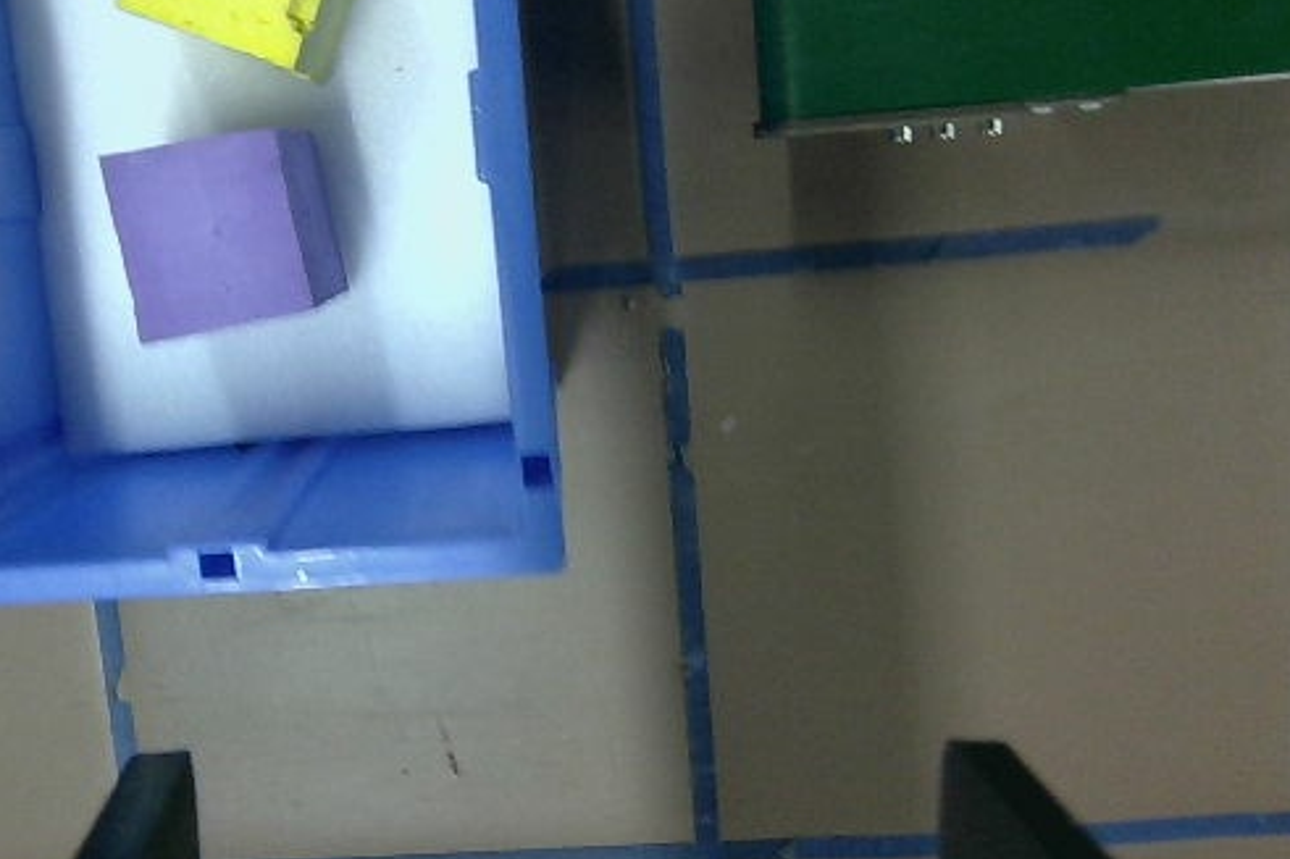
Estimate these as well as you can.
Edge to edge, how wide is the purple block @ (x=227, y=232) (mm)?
72 mm
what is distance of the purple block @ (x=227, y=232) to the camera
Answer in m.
0.391 m
